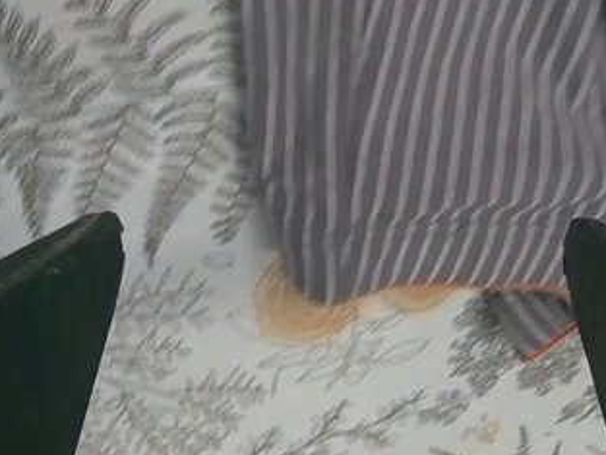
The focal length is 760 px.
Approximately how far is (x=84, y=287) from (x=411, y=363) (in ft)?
0.569

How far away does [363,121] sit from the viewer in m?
0.205

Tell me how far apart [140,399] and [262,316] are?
4.6 cm

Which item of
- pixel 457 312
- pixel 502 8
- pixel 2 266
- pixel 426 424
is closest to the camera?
pixel 2 266

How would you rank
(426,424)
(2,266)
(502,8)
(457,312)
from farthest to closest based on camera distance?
(426,424)
(457,312)
(502,8)
(2,266)

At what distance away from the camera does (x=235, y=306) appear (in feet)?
0.805

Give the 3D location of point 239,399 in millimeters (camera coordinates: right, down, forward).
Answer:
(-21, 57, 265)

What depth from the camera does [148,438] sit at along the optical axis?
26.0cm

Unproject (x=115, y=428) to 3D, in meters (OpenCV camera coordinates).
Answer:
(-0.059, 0.063, 0.253)

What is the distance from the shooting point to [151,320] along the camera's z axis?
23.8 cm

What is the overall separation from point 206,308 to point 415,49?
0.103m

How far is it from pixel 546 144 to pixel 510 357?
116 millimetres

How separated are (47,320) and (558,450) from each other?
283 millimetres

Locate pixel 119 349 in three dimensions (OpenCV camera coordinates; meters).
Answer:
(-0.055, 0.036, 0.239)

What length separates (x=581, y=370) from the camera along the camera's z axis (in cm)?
32.1

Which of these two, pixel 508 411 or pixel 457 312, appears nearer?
pixel 457 312

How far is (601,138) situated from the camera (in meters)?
0.216

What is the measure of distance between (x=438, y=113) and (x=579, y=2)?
0.166 ft

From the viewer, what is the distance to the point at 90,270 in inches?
5.36

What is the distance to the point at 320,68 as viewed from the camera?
202 millimetres

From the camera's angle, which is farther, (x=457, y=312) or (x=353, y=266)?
(x=457, y=312)

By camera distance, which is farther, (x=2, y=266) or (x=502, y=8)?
(x=502, y=8)

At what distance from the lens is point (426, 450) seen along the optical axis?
311 millimetres
